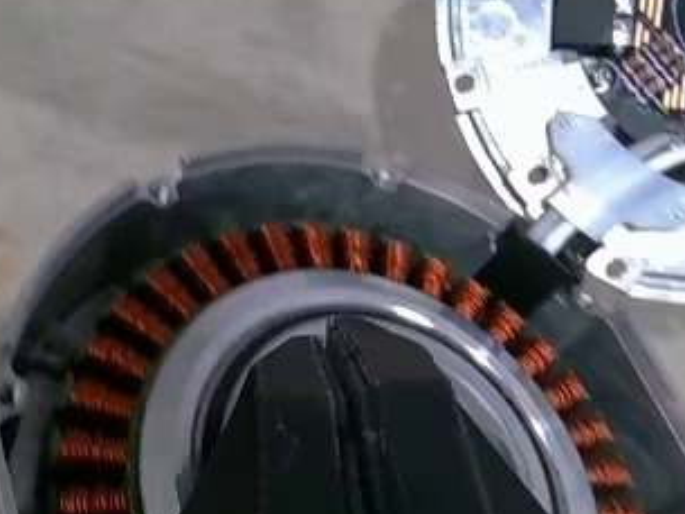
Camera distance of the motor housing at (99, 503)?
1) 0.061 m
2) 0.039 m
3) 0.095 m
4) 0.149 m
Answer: 3
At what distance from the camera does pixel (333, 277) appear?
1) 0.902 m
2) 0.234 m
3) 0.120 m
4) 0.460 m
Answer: 3
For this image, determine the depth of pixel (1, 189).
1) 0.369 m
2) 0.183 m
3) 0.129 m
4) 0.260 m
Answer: 3
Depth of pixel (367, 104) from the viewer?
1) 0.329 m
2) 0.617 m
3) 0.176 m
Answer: 3
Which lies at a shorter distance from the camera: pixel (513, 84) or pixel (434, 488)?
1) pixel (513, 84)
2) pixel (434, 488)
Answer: 2
